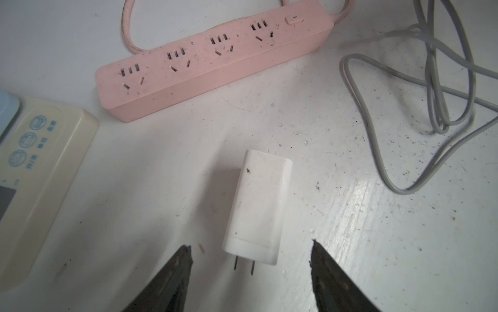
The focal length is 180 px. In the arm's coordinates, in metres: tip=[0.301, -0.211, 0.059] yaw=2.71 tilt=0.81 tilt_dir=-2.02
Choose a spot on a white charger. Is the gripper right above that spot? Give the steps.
White charger: pixel (256, 208)
Where the gripper would land: (248, 251)
Error right in the image ≈ 0.005 m
Error up in the image ≈ 0.021 m
Image right, in the arm's axes = (cos(yaw), sin(yaw)) = (cos(2.71), sin(2.71)) = (-0.908, 0.418)
Image up, in the arm's axes = (-sin(yaw), cos(yaw)) = (-0.418, -0.908)
Move = error right × image right + error up × image up = 0.005 × (-0.908, 0.418) + 0.021 × (-0.418, -0.908) = (-0.013, -0.017) m
Target = tip + move = (0.301, -0.211) + (-0.013, -0.017) = (0.288, -0.228) m
Length of the move = √((-0.013)² + (-0.017)²) = 0.021 m
Lined up (within 0.02 m)? 0.021 ≥ 0.02, so no
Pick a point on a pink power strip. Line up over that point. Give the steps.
Pink power strip: pixel (215, 62)
Where the gripper would land: (248, 251)
Error right in the image ≈ -0.029 m
Error up in the image ≈ 0.141 m
Image right, in the arm's axes = (cos(yaw), sin(yaw)) = (cos(2.71), sin(2.71)) = (-0.908, 0.418)
Image up, in the arm's axes = (-sin(yaw), cos(yaw)) = (-0.418, -0.908)
Move = error right × image right + error up × image up = -0.029 × (-0.908, 0.418) + 0.141 × (-0.418, -0.908) = (-0.033, -0.140) m
Target = tip + move = (0.301, -0.211) + (-0.033, -0.140) = (0.268, -0.351) m
Length of the move = √((-0.033)² + (-0.140)²) = 0.144 m
Already lined up (within 0.02 m)? 0.144 ≥ 0.02, so no
